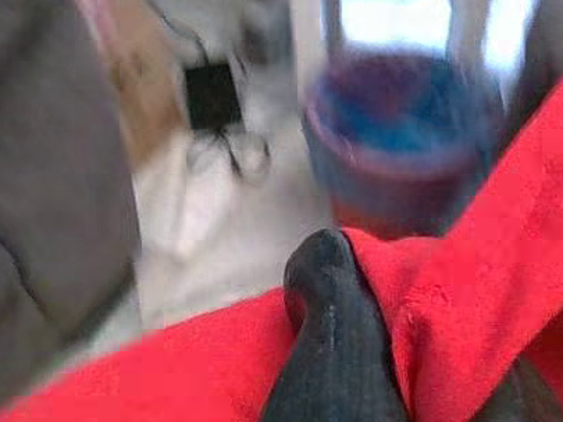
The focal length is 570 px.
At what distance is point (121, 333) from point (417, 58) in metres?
0.606

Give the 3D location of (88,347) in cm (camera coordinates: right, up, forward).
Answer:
(-28.1, -20.2, 85.9)

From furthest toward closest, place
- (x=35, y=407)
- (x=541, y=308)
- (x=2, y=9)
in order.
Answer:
(x=2, y=9), (x=35, y=407), (x=541, y=308)

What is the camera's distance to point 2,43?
519 millimetres

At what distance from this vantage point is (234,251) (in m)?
0.945

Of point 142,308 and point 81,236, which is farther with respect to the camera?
point 142,308

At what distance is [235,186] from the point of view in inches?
40.72

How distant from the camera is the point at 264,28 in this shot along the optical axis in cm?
115.8

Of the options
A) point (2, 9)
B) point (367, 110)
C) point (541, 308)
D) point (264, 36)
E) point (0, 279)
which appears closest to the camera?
point (541, 308)

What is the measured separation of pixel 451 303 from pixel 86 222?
28.00 inches

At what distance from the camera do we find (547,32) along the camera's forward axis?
0.400 m

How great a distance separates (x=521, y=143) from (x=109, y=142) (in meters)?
0.695

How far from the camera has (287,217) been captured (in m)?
0.982

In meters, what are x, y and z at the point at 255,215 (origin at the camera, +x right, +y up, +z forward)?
(-0.043, -0.010, 0.989)

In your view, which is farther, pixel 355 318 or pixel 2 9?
pixel 2 9

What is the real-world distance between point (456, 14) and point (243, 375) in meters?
0.972

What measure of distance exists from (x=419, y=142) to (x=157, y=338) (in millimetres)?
740

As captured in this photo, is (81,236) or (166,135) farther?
(166,135)

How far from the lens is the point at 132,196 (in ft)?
2.606

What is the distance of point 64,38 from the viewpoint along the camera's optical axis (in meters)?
0.611

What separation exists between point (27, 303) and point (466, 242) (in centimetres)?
70.8

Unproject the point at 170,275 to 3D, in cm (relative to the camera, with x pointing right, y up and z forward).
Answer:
(-17.5, -10.4, 92.6)

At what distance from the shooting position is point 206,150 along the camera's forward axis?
3.590 ft
